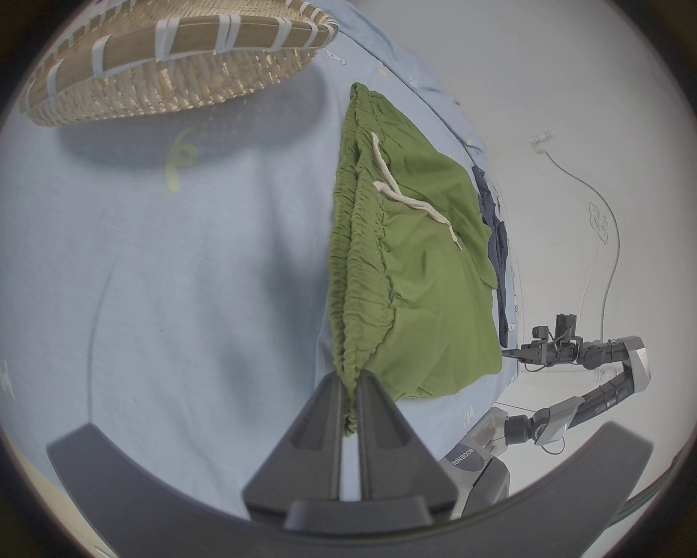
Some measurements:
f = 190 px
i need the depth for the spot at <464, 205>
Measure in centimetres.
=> 24.9 cm, roughly.
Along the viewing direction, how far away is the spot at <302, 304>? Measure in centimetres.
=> 12.3 cm.
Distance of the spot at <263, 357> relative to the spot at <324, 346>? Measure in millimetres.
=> Somewhere around 41 mm.
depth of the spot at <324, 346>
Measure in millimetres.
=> About 125 mm from the camera.
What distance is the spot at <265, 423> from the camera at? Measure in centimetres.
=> 9.1 cm, roughly.
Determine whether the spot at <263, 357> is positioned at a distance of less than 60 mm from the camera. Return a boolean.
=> False
